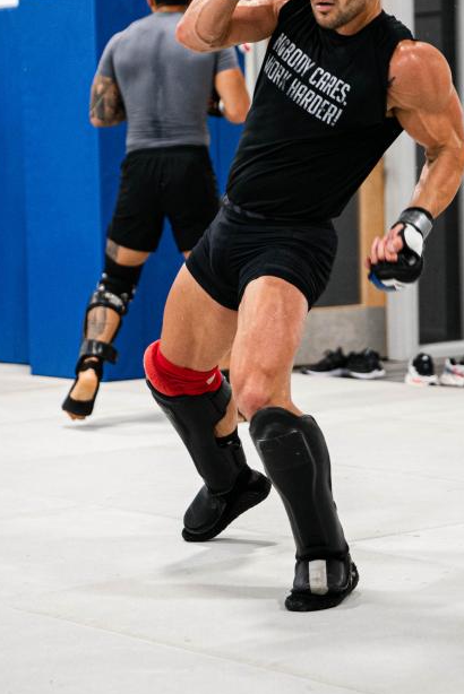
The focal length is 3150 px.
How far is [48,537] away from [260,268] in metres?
1.65

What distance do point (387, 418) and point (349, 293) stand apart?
203 inches

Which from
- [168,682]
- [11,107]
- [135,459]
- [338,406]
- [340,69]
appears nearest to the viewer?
[168,682]

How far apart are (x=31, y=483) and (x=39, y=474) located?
383 mm

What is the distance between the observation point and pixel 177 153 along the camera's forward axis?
48.3 feet

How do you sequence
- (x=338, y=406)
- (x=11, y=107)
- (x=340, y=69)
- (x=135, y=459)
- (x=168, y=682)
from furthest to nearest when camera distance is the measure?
(x=11, y=107), (x=338, y=406), (x=135, y=459), (x=340, y=69), (x=168, y=682)

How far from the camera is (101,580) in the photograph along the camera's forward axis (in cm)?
882

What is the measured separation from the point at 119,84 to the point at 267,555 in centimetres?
579

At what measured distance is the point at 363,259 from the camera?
777 inches

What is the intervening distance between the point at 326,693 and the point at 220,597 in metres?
1.70

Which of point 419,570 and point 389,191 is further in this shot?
point 389,191

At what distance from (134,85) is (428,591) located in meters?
6.63

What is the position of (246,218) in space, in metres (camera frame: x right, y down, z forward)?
(0.04, -0.37, 8.98)

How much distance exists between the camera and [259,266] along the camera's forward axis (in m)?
8.67

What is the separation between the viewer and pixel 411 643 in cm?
751

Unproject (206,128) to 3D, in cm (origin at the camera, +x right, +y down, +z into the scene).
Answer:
(-12, -104, 1501)

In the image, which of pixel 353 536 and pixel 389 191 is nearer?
pixel 353 536

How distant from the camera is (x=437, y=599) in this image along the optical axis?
831 centimetres

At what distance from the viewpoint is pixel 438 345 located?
2022 cm

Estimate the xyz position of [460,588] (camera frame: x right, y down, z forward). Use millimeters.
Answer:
(618, 654, 8544)

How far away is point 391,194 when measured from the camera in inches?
781

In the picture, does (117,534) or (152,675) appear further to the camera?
(117,534)

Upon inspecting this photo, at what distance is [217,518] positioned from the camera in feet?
31.9
